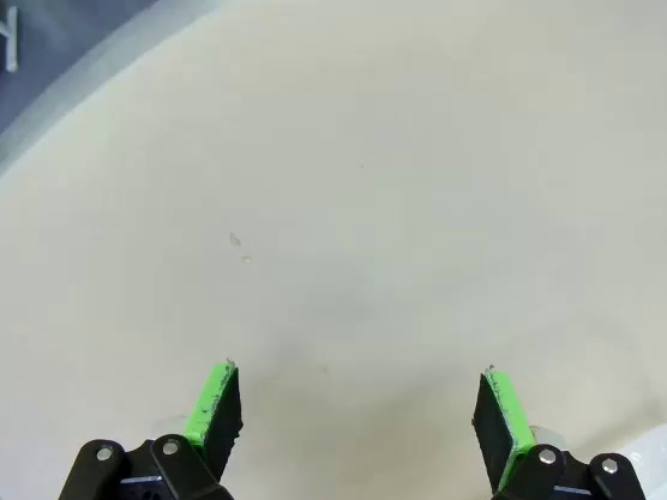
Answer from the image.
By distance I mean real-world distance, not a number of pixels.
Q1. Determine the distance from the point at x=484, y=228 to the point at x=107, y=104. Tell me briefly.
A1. Just about 11.1in.

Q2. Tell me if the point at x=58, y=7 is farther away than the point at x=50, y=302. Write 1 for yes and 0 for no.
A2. 1

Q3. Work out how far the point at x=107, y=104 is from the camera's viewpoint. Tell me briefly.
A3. The depth is 11.4in.

